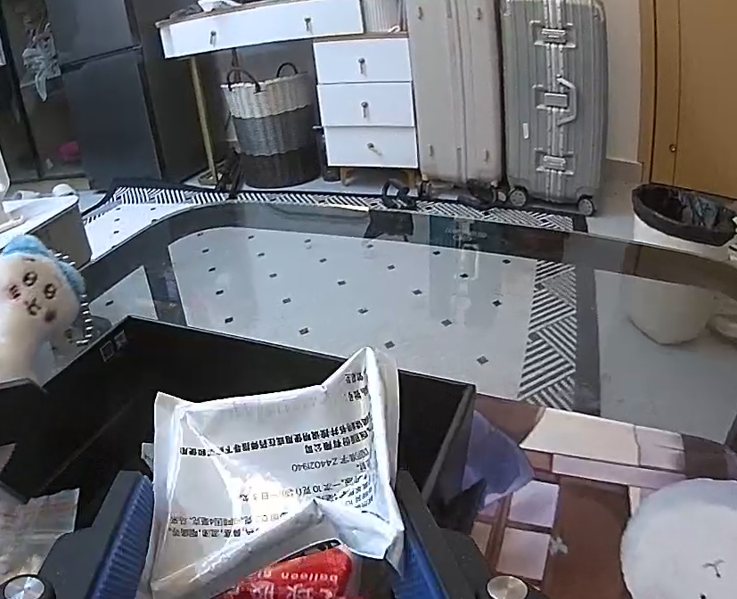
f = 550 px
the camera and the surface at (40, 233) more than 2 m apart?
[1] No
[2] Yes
[1] No

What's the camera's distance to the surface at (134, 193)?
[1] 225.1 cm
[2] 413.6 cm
[1] 225.1 cm

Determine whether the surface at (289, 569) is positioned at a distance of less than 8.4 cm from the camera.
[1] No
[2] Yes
[1] No

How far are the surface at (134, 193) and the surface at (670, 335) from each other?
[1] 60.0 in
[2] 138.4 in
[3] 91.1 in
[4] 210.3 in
[3] 91.1 in

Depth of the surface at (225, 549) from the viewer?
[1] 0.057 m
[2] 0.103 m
[2] 0.103 m

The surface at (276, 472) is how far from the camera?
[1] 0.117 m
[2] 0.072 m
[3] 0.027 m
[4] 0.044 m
[1] 0.117 m

